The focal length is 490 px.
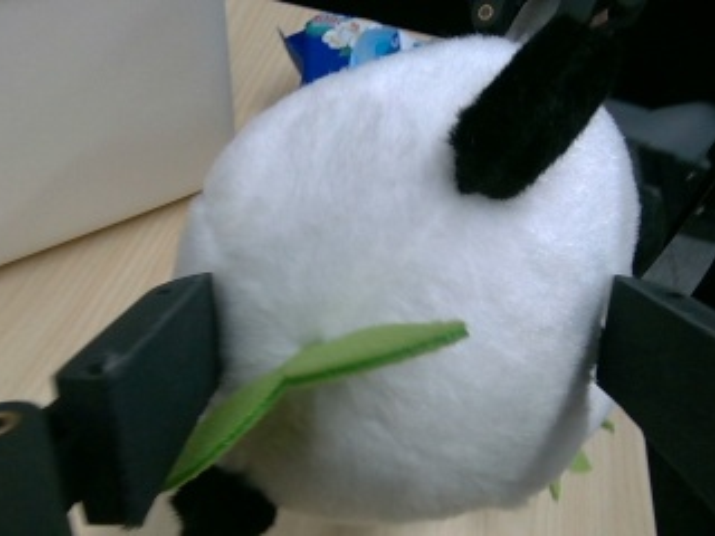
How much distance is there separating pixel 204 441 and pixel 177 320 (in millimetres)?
22

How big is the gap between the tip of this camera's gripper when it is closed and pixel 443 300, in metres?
0.032

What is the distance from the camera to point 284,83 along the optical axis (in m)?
0.393

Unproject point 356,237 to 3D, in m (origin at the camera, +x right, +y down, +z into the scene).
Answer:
(0.000, -0.005, 0.086)

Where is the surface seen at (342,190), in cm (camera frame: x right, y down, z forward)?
(-0.3, -1.4, 8.8)

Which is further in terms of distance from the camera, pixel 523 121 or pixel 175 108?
pixel 175 108

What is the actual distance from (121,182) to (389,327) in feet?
0.783

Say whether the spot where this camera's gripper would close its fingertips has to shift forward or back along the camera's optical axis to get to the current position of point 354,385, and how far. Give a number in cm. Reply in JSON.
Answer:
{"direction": "back", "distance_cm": 2.9}

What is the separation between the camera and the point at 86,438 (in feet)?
0.208

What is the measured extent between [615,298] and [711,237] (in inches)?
57.31

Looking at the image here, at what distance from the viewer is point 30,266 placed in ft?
0.905

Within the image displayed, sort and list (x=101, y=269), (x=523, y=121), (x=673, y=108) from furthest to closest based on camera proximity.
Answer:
(x=673, y=108), (x=101, y=269), (x=523, y=121)

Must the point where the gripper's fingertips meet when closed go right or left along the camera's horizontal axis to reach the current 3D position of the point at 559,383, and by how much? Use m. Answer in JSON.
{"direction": "right", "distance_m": 0.024}

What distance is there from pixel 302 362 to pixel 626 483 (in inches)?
9.23

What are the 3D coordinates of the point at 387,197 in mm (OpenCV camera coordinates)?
(5, -12, 85)

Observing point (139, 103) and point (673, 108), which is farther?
point (673, 108)

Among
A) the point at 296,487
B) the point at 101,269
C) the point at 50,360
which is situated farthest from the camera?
the point at 101,269

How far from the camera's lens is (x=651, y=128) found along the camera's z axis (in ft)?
4.385

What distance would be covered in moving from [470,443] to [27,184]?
24.8cm

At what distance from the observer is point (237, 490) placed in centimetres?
10.1

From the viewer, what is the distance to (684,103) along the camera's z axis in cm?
125.0

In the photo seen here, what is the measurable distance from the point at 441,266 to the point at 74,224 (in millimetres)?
258

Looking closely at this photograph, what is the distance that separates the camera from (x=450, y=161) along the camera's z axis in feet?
0.275

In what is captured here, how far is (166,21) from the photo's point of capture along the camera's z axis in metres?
0.219

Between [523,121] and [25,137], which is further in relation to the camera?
[25,137]

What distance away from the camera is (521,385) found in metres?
0.082

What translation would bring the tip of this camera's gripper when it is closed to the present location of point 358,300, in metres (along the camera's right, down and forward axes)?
(-0.011, -0.002, -0.028)
